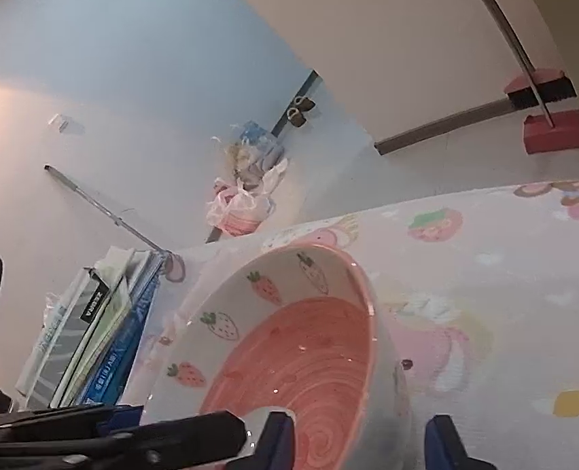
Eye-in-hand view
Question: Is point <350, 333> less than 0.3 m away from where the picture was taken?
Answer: yes

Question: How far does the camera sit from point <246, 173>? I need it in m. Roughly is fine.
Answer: 2.8

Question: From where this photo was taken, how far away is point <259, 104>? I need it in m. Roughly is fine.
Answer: 3.1

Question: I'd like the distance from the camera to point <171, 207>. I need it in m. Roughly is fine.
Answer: 2.5

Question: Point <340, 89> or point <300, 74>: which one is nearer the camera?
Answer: point <340, 89>

